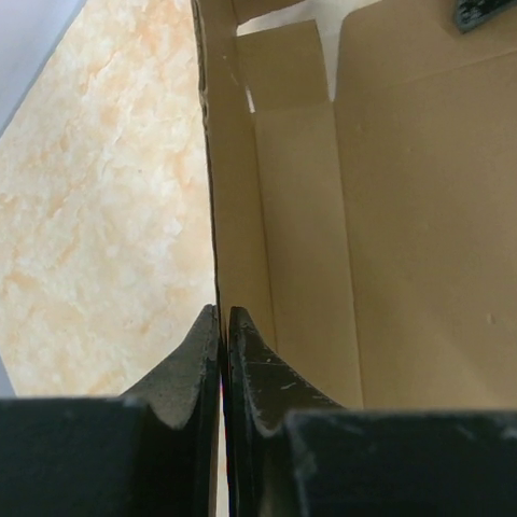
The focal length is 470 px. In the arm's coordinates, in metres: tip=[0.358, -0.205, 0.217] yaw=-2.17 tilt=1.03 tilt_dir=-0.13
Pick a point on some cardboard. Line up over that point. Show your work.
Cardboard: pixel (445, 207)
Going straight down, the gripper lands at: (403, 289)
Offset right in the image ≈ 0.027 m
Offset up in the image ≈ 0.053 m
Image right, in the arm's axes = (cos(yaw), sin(yaw)) = (cos(-2.17), sin(-2.17)) = (-0.564, -0.826)
Image up, in the arm's axes = (-sin(yaw), cos(yaw)) = (0.826, -0.564)
Move = offset right × image right + offset up × image up = 0.027 × (-0.564, -0.826) + 0.053 × (0.826, -0.564) = (0.029, -0.052) m
New position = tip + move = (0.358, -0.205) + (0.029, -0.052) = (0.387, -0.257) m
Distance to move = √(0.029² + (-0.052)²) = 0.060 m
Lined up already (within 0.02 m)? 0.060 ≥ 0.02, so no
